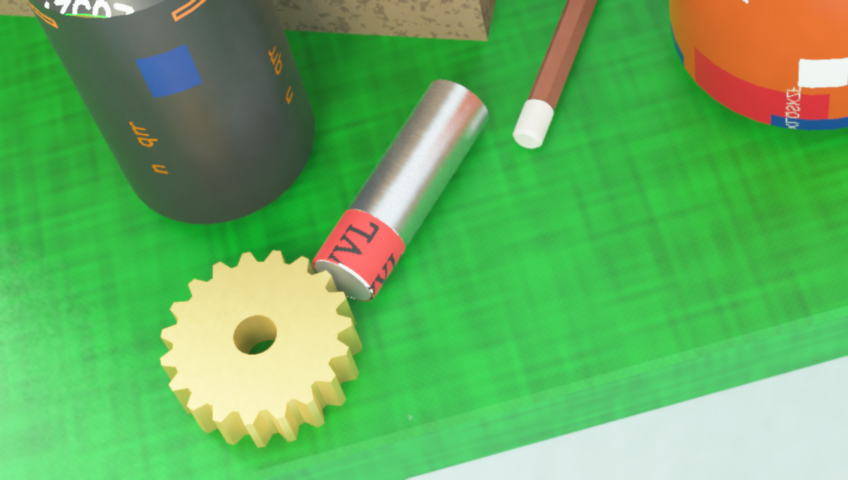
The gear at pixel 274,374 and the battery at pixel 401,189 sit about 7 cm from each other.
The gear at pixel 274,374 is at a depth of 48 cm.
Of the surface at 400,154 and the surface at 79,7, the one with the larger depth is the surface at 400,154.
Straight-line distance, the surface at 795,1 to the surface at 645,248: 9 cm.
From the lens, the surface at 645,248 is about 50 cm away.
